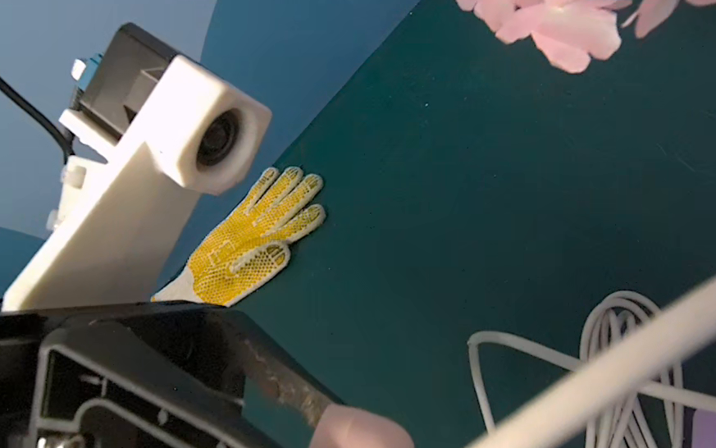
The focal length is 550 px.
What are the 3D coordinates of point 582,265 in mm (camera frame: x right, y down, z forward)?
(174, 29, 428)

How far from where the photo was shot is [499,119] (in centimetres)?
55.3

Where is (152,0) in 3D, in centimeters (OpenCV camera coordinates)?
(-22.3, -22.8, 59.2)

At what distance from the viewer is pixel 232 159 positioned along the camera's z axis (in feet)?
0.544

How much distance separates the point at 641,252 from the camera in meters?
0.411

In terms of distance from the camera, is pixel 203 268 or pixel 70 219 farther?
pixel 203 268

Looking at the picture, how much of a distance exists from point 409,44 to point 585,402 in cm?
66.0

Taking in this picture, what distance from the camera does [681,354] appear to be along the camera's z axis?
0.264 feet

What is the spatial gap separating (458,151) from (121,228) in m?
0.439

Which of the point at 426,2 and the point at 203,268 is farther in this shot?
the point at 426,2

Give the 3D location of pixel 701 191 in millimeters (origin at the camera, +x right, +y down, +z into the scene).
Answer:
(258, -23, 414)

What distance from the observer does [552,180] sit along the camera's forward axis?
482mm

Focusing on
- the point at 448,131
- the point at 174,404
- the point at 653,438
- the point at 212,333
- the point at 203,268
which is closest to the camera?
the point at 174,404

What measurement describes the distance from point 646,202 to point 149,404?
1.339 feet

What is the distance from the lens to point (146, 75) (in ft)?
0.503

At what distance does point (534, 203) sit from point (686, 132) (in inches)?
5.04

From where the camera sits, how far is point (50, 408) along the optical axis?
130 millimetres

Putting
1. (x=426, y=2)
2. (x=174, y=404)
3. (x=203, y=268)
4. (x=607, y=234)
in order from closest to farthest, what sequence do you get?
(x=174, y=404) < (x=607, y=234) < (x=203, y=268) < (x=426, y=2)

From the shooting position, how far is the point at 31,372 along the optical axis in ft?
0.460

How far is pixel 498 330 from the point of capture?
43.3 cm

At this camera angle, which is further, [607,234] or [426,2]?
[426,2]

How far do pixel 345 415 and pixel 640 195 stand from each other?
37.8 centimetres

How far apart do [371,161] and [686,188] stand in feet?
0.997
